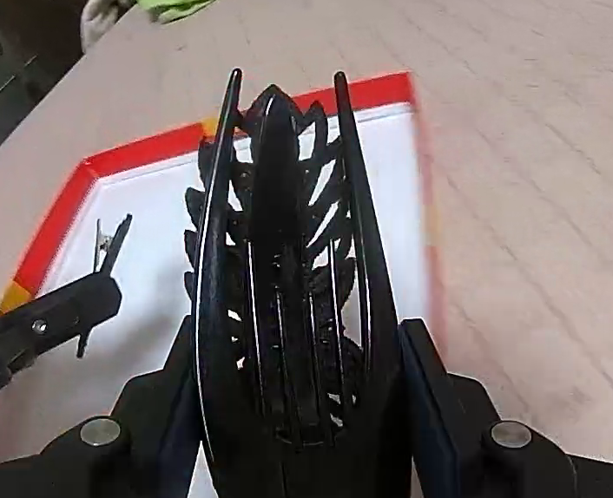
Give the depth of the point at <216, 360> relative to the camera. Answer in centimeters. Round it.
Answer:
The depth is 10 centimeters.
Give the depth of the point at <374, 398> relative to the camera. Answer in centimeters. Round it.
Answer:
The depth is 10 centimeters.
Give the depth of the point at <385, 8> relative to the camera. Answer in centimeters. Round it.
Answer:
The depth is 45 centimeters.
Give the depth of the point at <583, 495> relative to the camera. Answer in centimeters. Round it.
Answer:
The depth is 7 centimeters.
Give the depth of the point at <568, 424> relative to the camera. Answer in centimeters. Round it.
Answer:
The depth is 18 centimeters.
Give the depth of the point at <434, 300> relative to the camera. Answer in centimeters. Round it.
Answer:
The depth is 23 centimeters.
